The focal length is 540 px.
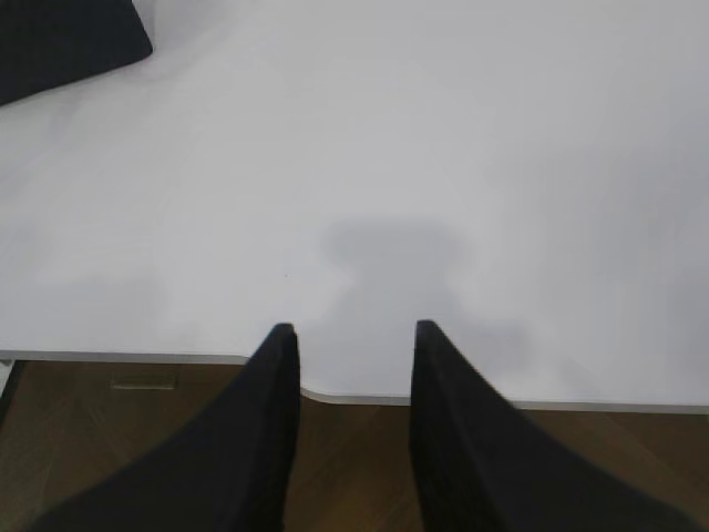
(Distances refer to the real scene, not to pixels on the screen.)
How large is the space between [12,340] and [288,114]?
28.1cm

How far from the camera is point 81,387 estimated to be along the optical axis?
3.903 ft

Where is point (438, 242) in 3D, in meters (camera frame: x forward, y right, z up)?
(0.413, 0.062, 0.003)

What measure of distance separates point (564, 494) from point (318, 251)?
1.162ft

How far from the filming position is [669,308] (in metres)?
0.377

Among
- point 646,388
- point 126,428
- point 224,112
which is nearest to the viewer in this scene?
point 646,388

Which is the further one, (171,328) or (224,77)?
(224,77)

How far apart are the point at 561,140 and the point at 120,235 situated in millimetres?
371

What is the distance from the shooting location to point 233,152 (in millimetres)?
471

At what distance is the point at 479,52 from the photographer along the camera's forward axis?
1.773 ft

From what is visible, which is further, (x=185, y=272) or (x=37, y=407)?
(x=37, y=407)

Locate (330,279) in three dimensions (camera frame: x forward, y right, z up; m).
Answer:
(0.397, -0.019, -0.025)

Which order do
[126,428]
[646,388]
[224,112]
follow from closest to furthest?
[646,388], [224,112], [126,428]

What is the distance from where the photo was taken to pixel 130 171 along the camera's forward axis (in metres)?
0.462

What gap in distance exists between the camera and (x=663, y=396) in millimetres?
343

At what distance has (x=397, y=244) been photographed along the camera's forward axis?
41.3cm

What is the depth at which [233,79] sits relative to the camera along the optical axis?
52.7 cm

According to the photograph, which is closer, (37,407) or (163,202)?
(163,202)

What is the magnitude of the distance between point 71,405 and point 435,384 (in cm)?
128.0

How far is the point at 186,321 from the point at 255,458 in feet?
1.062

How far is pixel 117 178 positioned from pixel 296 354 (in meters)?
0.402

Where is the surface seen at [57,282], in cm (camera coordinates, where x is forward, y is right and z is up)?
(40.1, -21.9, -2.7)

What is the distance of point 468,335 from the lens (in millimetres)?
370
